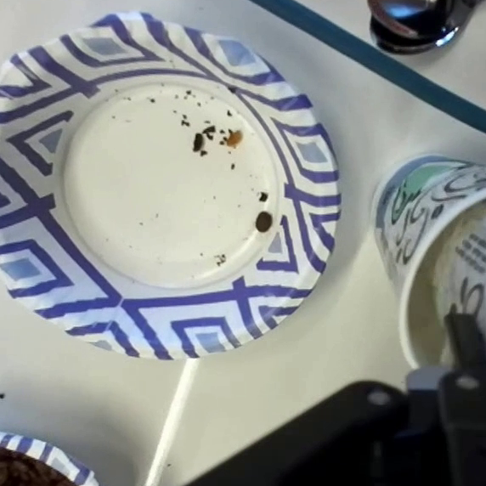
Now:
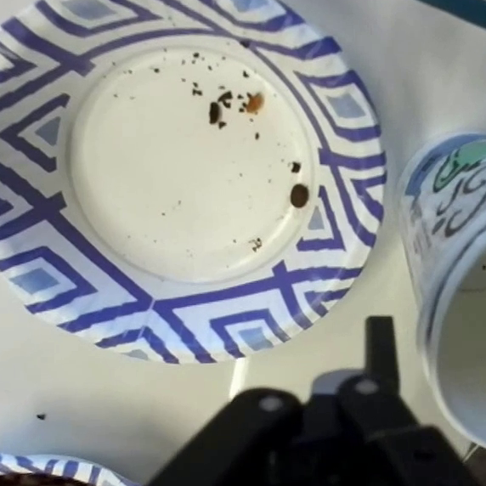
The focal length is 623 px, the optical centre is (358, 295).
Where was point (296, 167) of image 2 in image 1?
[263, 197]
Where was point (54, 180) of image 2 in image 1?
[49, 183]
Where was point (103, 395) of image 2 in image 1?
[62, 381]
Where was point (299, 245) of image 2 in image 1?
[258, 265]
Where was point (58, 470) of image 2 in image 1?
[12, 444]
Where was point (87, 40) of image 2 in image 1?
[97, 70]
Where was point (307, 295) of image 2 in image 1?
[261, 308]
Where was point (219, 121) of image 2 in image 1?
[201, 150]
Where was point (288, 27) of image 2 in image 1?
[270, 83]
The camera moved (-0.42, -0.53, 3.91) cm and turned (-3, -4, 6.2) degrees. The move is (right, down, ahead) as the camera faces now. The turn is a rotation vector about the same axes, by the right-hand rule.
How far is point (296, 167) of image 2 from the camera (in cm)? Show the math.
Match in image 1: (263, 197)
Lens distortion: small
With the camera's turn undone = (263, 197) rotated by (3, 4, -6.2) degrees = (295, 173)
Shift in y = 173 - 167 = 6 px, too small to triangulate
Depth by eye ≈ 26.4 cm
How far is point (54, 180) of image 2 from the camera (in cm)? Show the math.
Match in image 1: (49, 183)
Lens distortion: small
With the camera's turn undone = (49, 183) rotated by (3, 4, -6.2) degrees = (87, 184)
Shift in x = 87 - 54 = 33 px
Pixels from centre = 87 - 358 = -271 px
Depth = (focal length · move right - pixels from centre · move ahead) / shift = (623 · (-0.42) - (-271) · 3.91) / 33 = (-261.66 - (-1059.61)) / 33 = 797.95 / 33 = 24.2 cm
